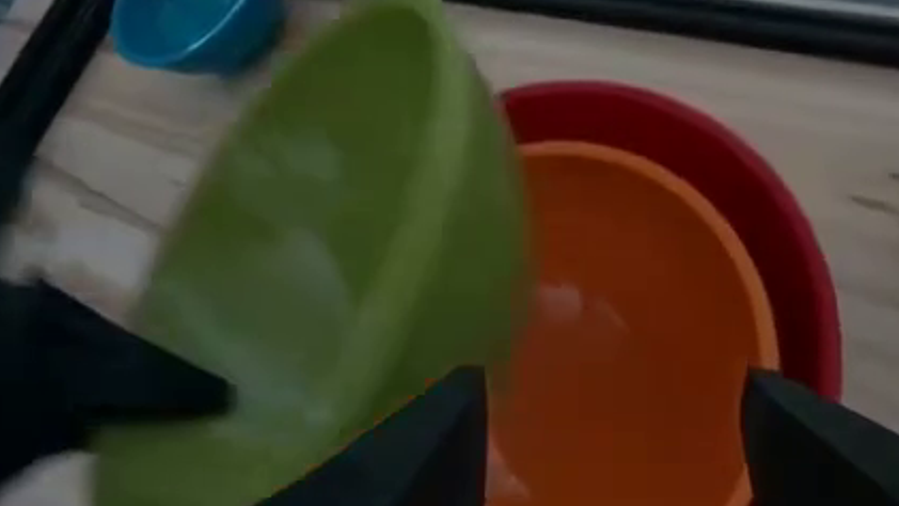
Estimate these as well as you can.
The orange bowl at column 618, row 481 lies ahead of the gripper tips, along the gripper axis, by 6.7 inches.
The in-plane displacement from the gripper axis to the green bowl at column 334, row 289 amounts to 4.0 inches left and 2.1 inches down.
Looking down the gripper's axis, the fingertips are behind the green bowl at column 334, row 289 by 6.8 inches.
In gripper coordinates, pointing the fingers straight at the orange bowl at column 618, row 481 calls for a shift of 0.8 inches right and 5.8 inches down.
